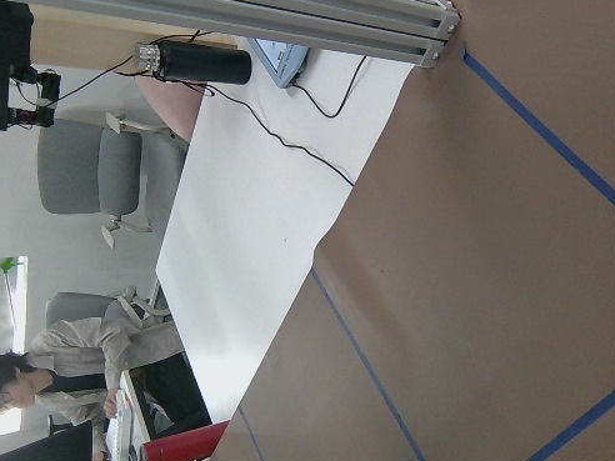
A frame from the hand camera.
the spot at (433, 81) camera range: 2.1 feet
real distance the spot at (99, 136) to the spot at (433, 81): 7.8 feet
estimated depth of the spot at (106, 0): 1.5 feet
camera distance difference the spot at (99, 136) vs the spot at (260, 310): 4.8 feet
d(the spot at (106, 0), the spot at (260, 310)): 2.9 feet
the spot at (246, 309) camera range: 4.3 feet
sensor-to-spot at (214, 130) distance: 4.6 feet
